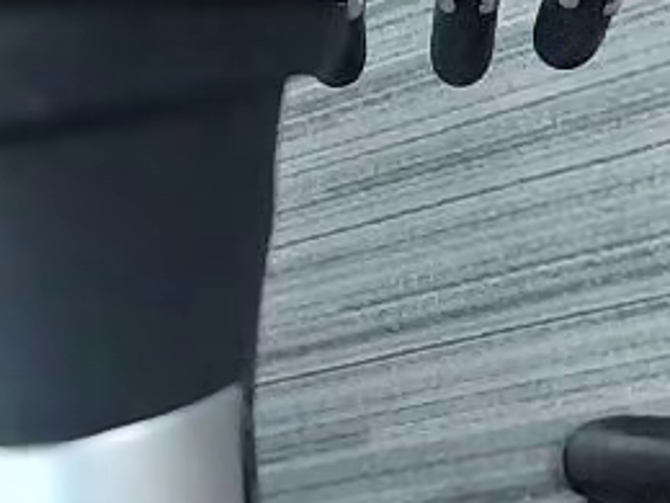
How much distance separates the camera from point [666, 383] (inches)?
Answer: Around 21.9 inches.
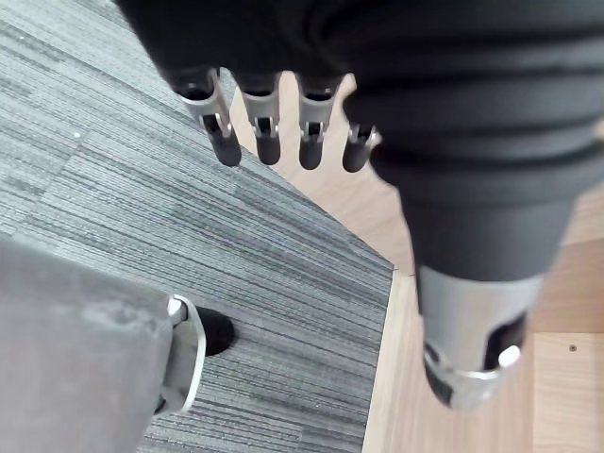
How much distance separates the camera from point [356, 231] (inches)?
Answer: Around 19.8 inches.
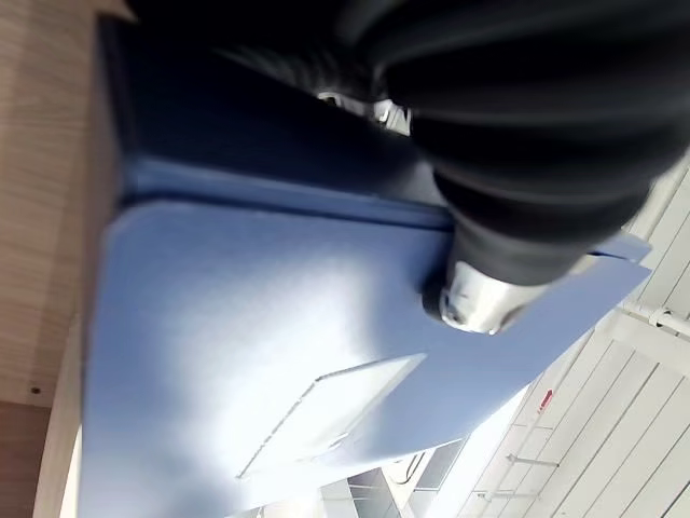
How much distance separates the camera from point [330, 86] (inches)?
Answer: Around 2.7 inches.
